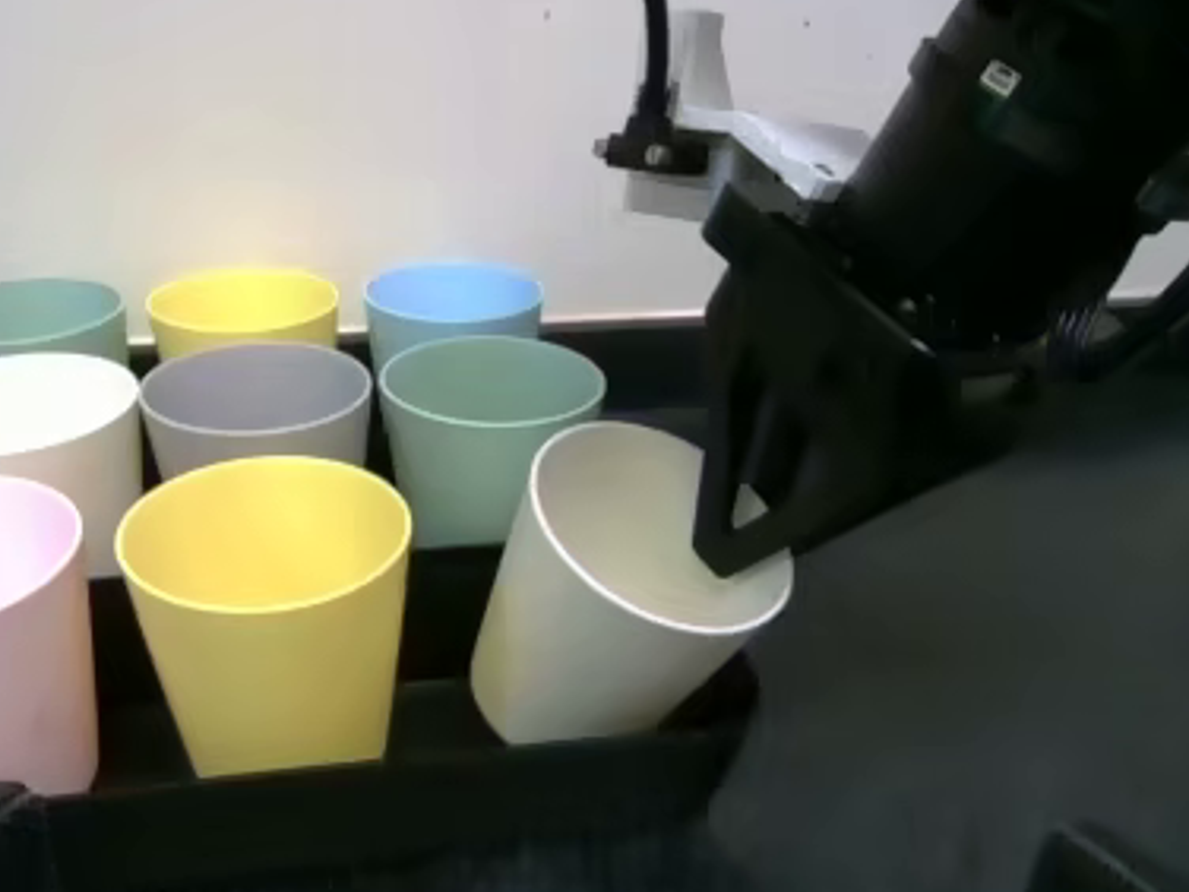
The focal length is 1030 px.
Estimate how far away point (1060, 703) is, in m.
0.35
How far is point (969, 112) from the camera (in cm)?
19.6
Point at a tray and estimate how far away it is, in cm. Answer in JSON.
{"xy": [166, 830], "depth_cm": 26.3}
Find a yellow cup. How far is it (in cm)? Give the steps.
Pixel: (264, 542)
Opposite edges: (256, 461), (289, 766)
Size in the image = √((289 - 256)² + (766 - 461)²) = 307 px
Actual size ≈ 8.4 cm
Depth = focal length · actual size / size in the image = 1030 · 8.4 / 307 = 28.2 cm
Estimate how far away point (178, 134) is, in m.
0.42
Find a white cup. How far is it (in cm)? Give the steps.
Pixel: (615, 627)
Opposite edges: (522, 506), (689, 692)
Size in the image = √((689 - 522)² + (692 - 506)²) = 250 px
Actual size ≈ 6.5 cm
Depth = focal length · actual size / size in the image = 1030 · 6.5 / 250 = 26.8 cm
